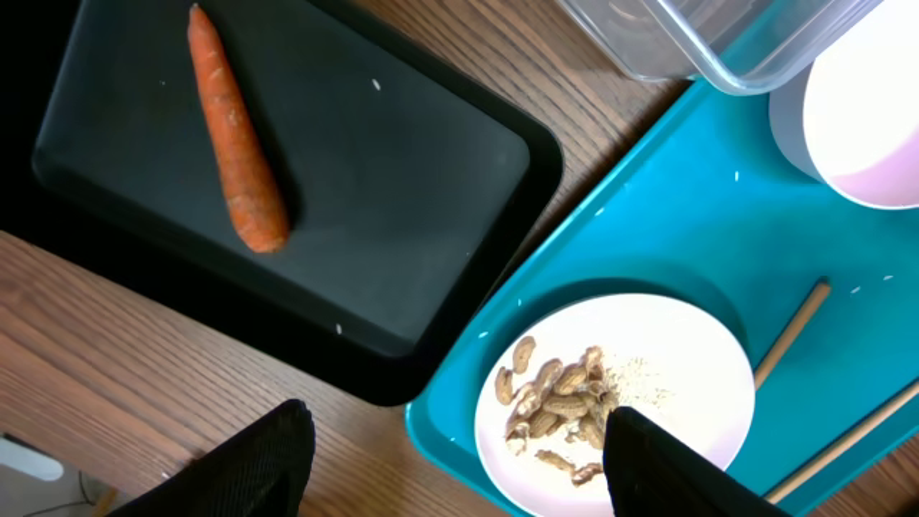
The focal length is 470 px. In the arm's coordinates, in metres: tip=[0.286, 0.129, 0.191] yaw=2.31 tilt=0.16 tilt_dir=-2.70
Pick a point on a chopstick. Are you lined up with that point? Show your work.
Chopstick: pixel (850, 438)
Spot straight below the gripper: (444, 218)
Offset right in the image ≈ 0.299 m
Offset up in the image ≈ -0.166 m
Image right, in the arm's axes = (cos(yaw), sin(yaw)) = (cos(2.31), sin(2.31)) = (-0.674, 0.739)
Image up, in the arm's axes = (-sin(yaw), cos(yaw)) = (-0.739, -0.674)
Move = offset right × image right + offset up × image up = 0.299 × (-0.674, 0.739) + (-0.166) × (-0.739, -0.674) = (-0.079, 0.333) m
New position = tip + move = (0.286, 0.129) + (-0.079, 0.333) = (0.207, 0.462) m
Length of the move = √((-0.079)² + 0.333²) = 0.342 m
Lined up (within 0.02 m)? 0.342 ≥ 0.02, so no
